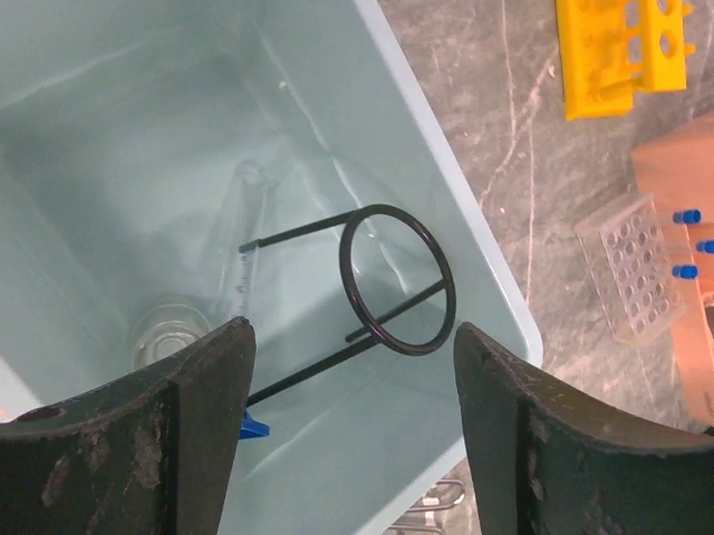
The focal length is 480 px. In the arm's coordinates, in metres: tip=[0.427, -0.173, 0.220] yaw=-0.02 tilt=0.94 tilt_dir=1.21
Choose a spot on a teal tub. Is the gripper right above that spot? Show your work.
Teal tub: at (93, 110)
Where the gripper would land: (243, 287)
Gap right in the picture ≈ -0.092 m
Gap up in the picture ≈ 0.111 m
Picture right, in the arm's axes = (cos(yaw), sin(yaw)) = (cos(-0.02), sin(-0.02)) = (1.000, -0.020)
Picture up, in the arm's axes = (-sin(yaw), cos(yaw)) = (0.020, 1.000)
Move = gap right × picture right + gap up × picture up = -0.092 × (1.000, -0.020) + 0.111 × (0.020, 1.000) = (-0.090, 0.113) m
Goal = tip + move = (0.427, -0.173) + (-0.090, 0.113) = (0.337, -0.060) m
Length of the move = √((-0.090)² + 0.113²) = 0.144 m
Lined up (within 0.02 m)? 0.144 ≥ 0.02, so no
